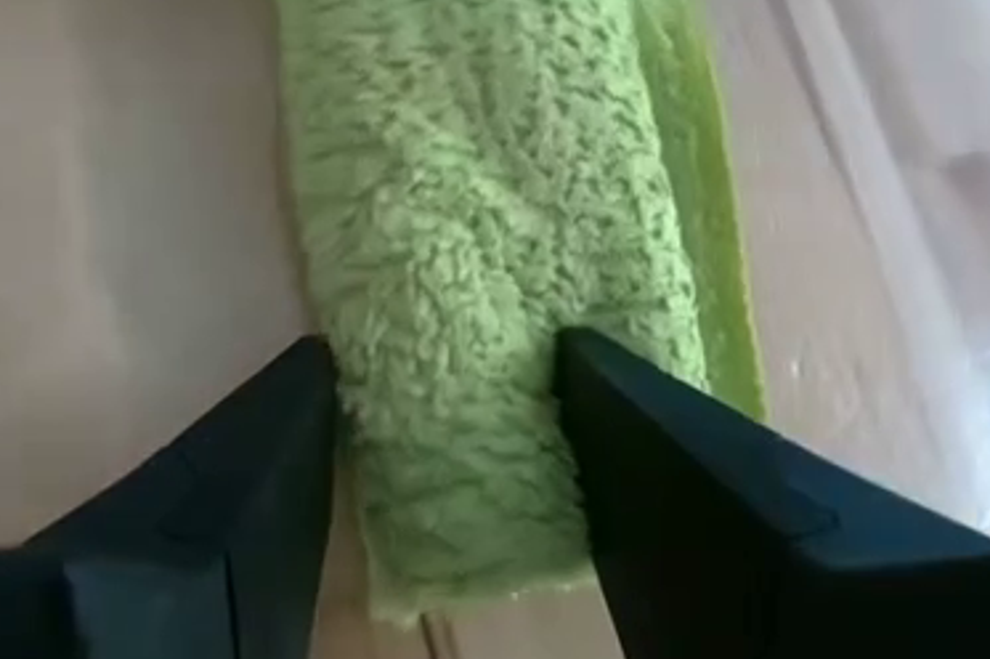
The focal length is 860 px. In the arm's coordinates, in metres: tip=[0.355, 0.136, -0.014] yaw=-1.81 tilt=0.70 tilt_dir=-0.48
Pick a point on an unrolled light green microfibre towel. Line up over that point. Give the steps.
Unrolled light green microfibre towel: at (510, 182)
Where the gripper would land: (456, 369)
Offset right in the image ≈ 0.002 m
Offset up in the image ≈ 0.019 m
Image right, in the arm's axes = (cos(yaw), sin(yaw)) = (cos(-1.81), sin(-1.81)) = (-0.237, -0.972)
Image up, in the arm's axes = (-sin(yaw), cos(yaw)) = (0.972, -0.237)
Move = offset right · image right + offset up · image up = 0.002 · (-0.237, -0.972) + 0.019 · (0.972, -0.237) = (0.018, -0.006) m
Goal = tip + move = (0.355, 0.136) + (0.018, -0.006) = (0.373, 0.130) m
Length of the move = √(0.018² + (-0.006)²) = 0.019 m
Lined up to begin with (within 0.02 m)? 0.019 < 0.02, so yes
